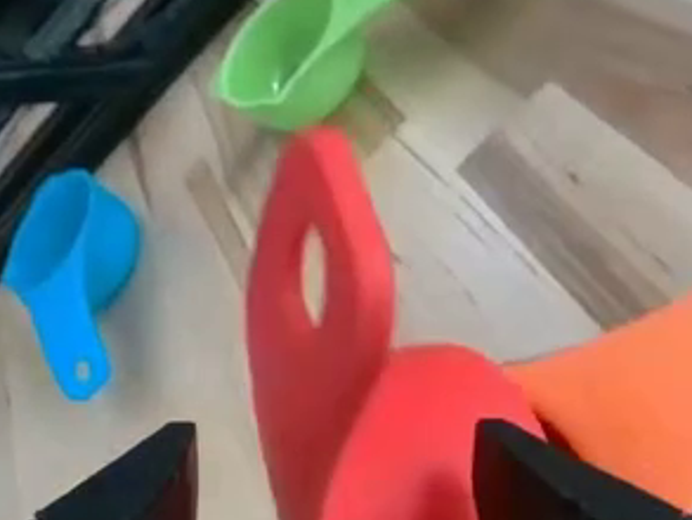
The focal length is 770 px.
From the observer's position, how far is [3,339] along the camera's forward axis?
0.454 m

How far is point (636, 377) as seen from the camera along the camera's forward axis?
15.1cm

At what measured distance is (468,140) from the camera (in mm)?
293

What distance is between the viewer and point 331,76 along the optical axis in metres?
0.334

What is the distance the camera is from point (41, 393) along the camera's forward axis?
397 mm

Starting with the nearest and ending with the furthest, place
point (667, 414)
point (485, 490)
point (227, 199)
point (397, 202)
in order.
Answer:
1. point (485, 490)
2. point (667, 414)
3. point (397, 202)
4. point (227, 199)

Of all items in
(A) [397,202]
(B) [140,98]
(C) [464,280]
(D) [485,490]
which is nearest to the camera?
(D) [485,490]

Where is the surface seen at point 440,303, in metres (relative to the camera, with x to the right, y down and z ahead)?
(0.031, 0.015, 0.265)

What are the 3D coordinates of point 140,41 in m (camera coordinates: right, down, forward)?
(-0.124, -0.131, 0.462)

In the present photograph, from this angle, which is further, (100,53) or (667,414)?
(100,53)

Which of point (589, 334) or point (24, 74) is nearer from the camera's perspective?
point (589, 334)

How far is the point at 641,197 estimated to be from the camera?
239 mm

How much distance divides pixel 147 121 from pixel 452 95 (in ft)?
0.732

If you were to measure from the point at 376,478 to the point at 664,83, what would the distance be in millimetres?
182

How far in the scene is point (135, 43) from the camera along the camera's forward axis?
1.511ft

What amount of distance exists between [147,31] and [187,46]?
3.0 centimetres

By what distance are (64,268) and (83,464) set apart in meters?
0.094

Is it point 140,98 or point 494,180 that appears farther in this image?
point 140,98

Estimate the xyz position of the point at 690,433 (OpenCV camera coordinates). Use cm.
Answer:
(6.1, 3.1, 14.2)

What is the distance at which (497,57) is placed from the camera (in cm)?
30.4

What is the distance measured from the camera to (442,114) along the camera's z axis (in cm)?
30.7

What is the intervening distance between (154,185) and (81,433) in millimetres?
143

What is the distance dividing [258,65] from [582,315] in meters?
0.203
